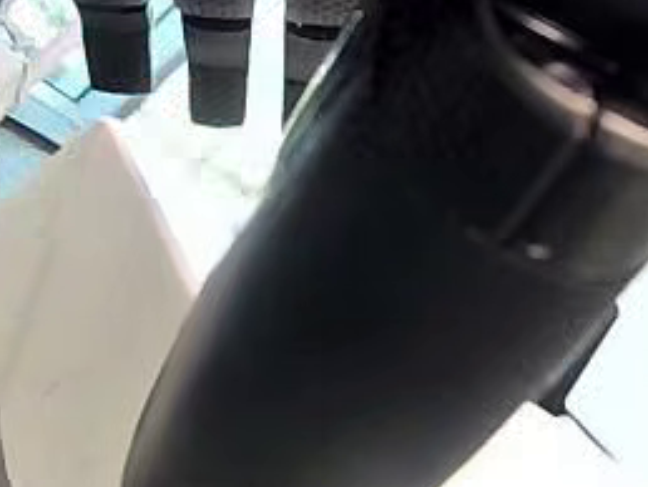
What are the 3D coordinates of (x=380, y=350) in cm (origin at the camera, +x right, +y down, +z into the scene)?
(0.5, 0.9, 6.5)

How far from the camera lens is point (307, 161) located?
62 millimetres

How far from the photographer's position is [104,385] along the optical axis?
0.164 meters

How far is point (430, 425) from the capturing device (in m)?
0.069

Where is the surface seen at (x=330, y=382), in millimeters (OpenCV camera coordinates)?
(1, 12, 67)

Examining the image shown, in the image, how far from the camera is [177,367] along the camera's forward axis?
0.079m

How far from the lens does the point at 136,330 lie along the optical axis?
168 millimetres

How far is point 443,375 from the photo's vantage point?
0.214ft

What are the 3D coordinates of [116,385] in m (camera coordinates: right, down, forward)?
(-0.042, 0.028, 0.162)

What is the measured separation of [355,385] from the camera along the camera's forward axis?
0.219ft

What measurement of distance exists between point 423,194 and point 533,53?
0.043 ft

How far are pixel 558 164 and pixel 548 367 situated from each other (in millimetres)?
22

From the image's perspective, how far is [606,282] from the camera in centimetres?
6.1

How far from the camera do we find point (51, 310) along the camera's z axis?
0.187m
